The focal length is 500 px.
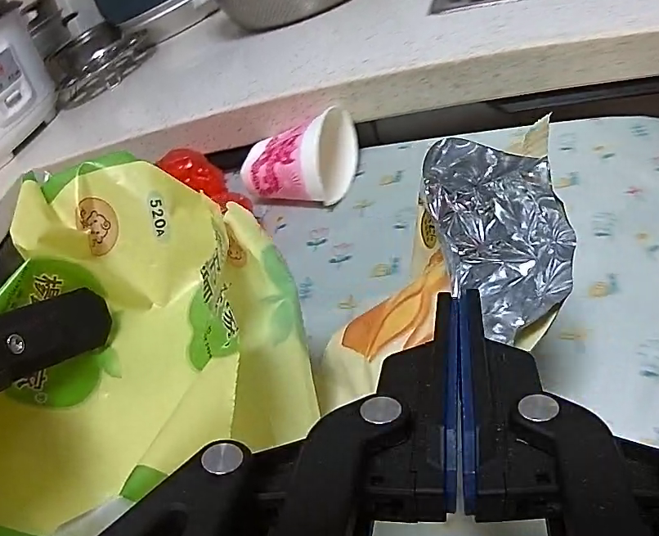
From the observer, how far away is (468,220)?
0.485 ft

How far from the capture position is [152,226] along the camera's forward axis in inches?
6.49

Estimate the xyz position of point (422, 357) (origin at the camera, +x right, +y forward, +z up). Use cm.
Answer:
(1.8, 10.1, -1.8)

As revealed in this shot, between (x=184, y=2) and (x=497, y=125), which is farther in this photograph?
(x=184, y=2)

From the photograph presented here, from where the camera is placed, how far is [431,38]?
0.395 metres

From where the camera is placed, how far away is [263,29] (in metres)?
0.588

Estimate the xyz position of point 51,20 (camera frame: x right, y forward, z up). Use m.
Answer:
(-0.608, 0.841, 0.453)

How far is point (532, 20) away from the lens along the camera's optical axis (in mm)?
358

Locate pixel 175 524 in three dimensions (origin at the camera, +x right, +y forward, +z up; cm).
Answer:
(-2.5, 6.7, -3.8)

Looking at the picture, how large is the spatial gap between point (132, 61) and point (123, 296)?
2.439ft

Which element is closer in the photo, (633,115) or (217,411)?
(217,411)

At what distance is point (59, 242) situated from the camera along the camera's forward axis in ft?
0.489

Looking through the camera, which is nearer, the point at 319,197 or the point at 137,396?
the point at 137,396

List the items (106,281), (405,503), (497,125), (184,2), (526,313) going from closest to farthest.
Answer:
1. (405,503)
2. (526,313)
3. (106,281)
4. (497,125)
5. (184,2)

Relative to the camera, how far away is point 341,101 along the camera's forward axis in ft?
1.334

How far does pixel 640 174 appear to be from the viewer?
11.30 inches

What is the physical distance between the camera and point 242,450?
3.10 inches

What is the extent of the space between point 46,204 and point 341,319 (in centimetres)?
19.5

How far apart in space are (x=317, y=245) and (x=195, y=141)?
195 mm

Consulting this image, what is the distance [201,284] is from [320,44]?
391mm

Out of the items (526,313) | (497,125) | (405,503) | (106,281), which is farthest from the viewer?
(497,125)

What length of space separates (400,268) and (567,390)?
0.447 feet
